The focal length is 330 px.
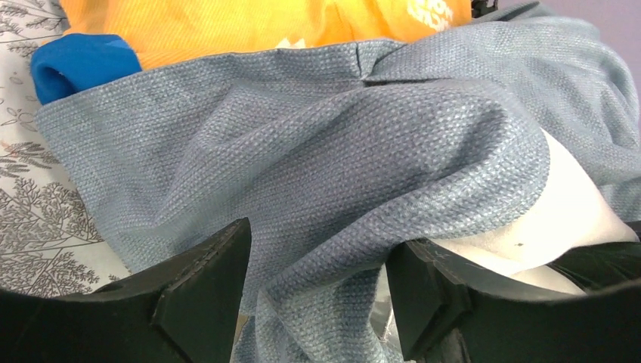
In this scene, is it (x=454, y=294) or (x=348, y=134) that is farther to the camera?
(x=348, y=134)

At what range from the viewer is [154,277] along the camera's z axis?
0.081 m

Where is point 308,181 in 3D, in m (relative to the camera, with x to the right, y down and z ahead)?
(-0.006, -0.002, 0.153)

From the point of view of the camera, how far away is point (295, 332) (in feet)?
0.424

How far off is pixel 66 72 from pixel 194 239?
0.123 meters

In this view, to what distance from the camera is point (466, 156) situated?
12.4cm

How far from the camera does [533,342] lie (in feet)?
0.161

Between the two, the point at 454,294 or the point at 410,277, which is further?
the point at 410,277

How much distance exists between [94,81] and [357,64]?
15.9 centimetres

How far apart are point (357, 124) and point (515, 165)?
2.47 inches

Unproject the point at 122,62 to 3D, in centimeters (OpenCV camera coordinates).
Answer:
(-12.4, -7.6, 20.0)

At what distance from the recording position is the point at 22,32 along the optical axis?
25.0cm

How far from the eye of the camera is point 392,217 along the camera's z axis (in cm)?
11.7

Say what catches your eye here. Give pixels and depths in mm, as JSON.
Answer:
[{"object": "bright blue fabric", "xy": [76, 64], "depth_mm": 190}]

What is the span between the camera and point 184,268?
86 mm

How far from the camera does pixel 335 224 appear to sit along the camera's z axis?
14.5cm

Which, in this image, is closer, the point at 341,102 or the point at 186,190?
the point at 341,102

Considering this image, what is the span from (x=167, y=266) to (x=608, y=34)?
889 millimetres
